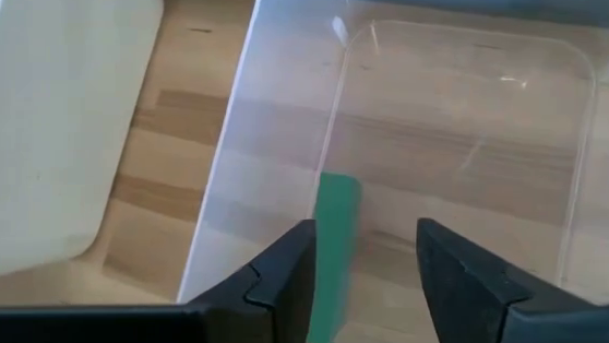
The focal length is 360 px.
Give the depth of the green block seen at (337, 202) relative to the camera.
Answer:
15.6 cm.
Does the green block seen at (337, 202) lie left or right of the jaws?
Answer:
Left for the green block seen at (337, 202).
